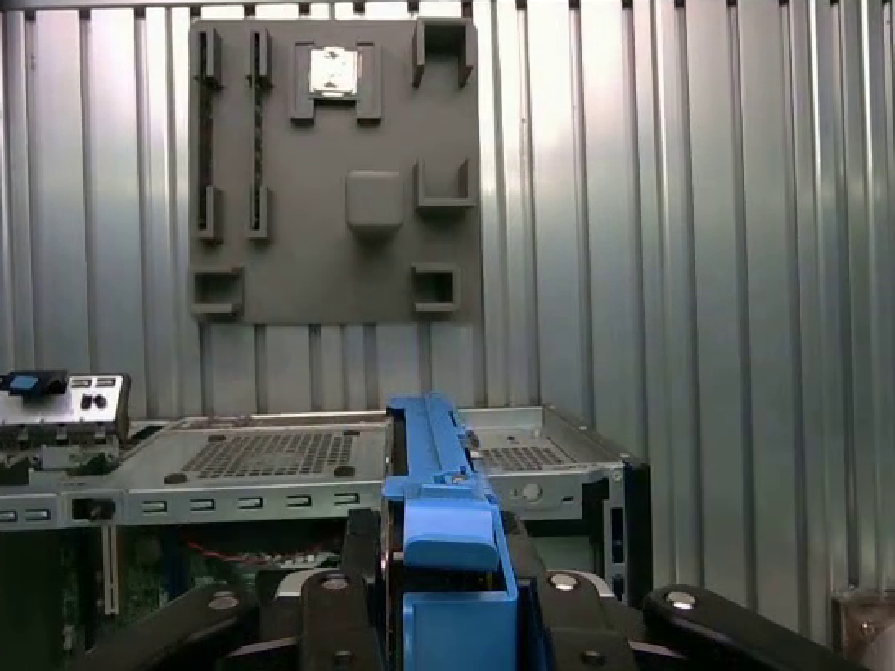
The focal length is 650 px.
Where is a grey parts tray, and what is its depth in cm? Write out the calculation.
Position in the image: (336, 131)
Edge pixels: (332, 21), (336, 322)
Size in pixels = sqrt((336 - 332)^2 + (322 - 21)^2) = 301 px
Real size: about 21.6 cm
Depth = focal length * real size / size in pixels = 650 * 21.6 / 301 = 46.6 cm
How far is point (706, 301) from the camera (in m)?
0.48
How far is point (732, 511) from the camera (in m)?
0.48
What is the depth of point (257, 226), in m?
0.45
